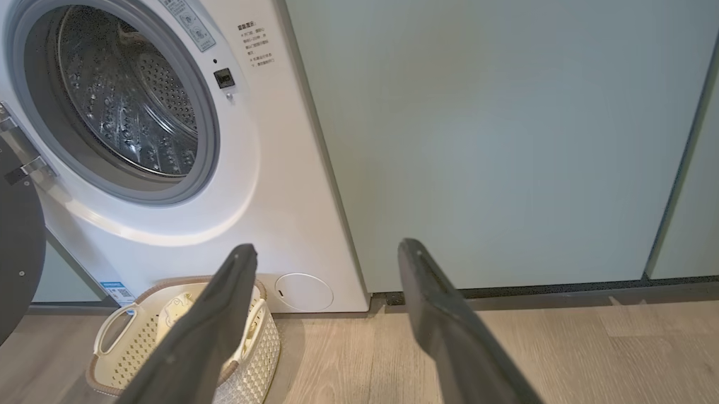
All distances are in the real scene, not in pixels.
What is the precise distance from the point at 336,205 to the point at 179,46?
0.294m

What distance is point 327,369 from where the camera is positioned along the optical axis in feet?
1.956

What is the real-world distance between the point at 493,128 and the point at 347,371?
0.451 meters

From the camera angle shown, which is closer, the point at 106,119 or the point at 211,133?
the point at 211,133

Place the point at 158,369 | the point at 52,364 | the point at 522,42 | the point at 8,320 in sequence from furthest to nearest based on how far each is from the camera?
the point at 52,364 → the point at 8,320 → the point at 522,42 → the point at 158,369

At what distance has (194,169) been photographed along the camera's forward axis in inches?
20.43

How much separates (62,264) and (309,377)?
1.984 feet

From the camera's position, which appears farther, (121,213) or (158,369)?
(121,213)

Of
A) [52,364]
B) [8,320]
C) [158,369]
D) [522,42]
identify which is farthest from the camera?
[52,364]

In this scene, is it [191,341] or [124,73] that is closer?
[191,341]

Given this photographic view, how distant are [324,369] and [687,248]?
584mm

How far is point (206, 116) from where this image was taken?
45.9 cm

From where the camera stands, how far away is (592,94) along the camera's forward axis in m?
0.393

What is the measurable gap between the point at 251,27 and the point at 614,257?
58.5 cm

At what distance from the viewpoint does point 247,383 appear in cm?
49.5

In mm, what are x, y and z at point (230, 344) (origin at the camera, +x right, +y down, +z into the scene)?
(-31, 34, 78)

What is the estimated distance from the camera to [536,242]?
0.519 m

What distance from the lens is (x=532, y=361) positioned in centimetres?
55.8

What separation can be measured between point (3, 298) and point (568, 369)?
884mm

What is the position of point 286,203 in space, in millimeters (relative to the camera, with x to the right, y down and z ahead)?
(-112, 2, 517)

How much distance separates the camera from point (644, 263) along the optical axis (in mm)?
527

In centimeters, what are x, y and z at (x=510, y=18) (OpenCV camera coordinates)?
(15.1, -18.5, 35.6)

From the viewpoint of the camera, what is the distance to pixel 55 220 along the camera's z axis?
1.970 feet
